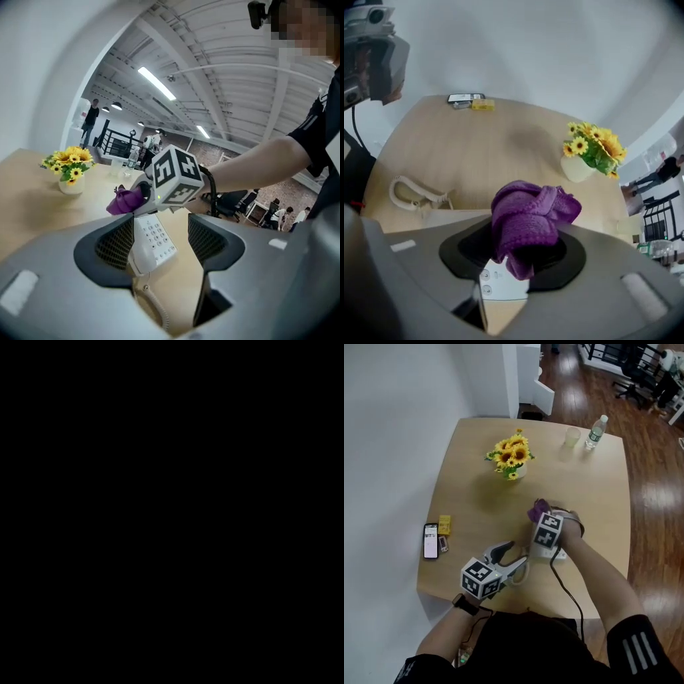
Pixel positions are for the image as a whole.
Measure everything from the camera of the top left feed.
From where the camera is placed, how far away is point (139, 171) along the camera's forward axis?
0.95 meters

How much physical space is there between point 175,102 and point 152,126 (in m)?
2.32

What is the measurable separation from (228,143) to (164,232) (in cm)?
524.0

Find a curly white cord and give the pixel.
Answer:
[160, 309]

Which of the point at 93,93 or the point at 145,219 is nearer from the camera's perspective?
the point at 145,219

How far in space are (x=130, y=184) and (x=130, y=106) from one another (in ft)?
19.03

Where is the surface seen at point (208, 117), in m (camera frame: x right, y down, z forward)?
(1.576, -2.079, 3.624)

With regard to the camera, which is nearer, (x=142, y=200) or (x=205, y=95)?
(x=142, y=200)

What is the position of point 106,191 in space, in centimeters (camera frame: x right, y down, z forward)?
(-30.8, 10.5, 43.0)

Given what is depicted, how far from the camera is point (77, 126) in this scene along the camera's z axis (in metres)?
1.11

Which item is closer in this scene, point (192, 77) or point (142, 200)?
point (142, 200)

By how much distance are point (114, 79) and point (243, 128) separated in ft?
17.68

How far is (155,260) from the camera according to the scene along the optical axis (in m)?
0.21

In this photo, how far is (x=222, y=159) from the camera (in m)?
4.54

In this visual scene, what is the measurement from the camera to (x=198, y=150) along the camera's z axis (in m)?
5.14

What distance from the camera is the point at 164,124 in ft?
18.52

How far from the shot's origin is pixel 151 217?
334mm

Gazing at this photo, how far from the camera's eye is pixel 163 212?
50.1 centimetres
